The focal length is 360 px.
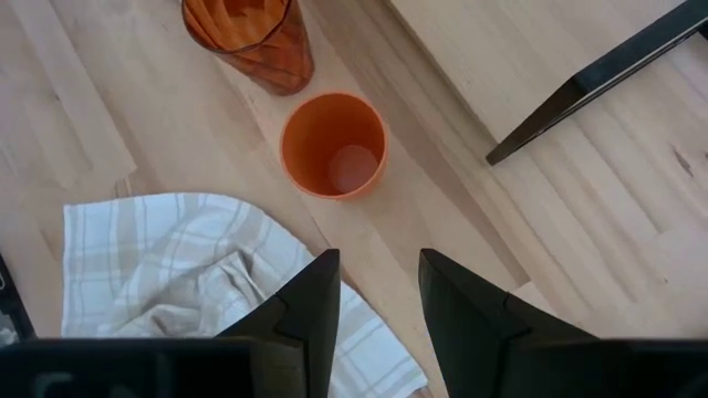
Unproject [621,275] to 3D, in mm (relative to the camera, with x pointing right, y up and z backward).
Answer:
(235, -64, -312)

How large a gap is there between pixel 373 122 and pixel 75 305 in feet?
1.229

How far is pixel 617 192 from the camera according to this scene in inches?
12.53

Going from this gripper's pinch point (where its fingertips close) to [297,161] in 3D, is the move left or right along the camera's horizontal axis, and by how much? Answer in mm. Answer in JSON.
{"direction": "left", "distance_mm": 53}

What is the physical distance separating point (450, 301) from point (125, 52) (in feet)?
1.574

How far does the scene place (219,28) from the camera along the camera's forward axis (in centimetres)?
30.8

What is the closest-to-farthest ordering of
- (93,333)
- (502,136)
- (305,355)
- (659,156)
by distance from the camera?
1. (305,355)
2. (502,136)
3. (659,156)
4. (93,333)

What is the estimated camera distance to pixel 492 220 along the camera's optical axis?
1.092ft

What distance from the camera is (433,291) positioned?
97mm

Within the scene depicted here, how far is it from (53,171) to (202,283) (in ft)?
0.821

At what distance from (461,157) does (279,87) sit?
7.40 inches

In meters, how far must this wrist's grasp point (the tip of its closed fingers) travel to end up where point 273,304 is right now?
0.046

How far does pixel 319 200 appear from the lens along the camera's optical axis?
0.360 meters

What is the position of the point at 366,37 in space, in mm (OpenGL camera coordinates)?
(16, 170, -370)

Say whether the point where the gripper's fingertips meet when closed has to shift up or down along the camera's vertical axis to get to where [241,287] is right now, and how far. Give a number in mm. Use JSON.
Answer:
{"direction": "down", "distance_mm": 59}

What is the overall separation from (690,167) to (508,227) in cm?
16.2

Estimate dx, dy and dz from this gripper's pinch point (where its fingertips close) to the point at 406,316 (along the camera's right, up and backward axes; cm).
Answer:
(4.1, -8.8, -22.7)

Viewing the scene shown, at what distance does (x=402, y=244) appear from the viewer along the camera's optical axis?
343mm

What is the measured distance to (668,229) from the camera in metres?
0.309

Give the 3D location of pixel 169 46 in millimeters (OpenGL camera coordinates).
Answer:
(-206, 177, -407)

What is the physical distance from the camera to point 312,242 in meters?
0.357

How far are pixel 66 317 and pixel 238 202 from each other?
23.2cm

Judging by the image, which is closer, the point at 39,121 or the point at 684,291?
the point at 684,291

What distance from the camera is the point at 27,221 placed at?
0.411 metres

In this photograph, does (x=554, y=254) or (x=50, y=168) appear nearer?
(x=554, y=254)

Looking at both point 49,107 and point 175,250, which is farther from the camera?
point 49,107

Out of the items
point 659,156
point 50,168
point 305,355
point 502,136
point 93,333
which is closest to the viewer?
point 305,355
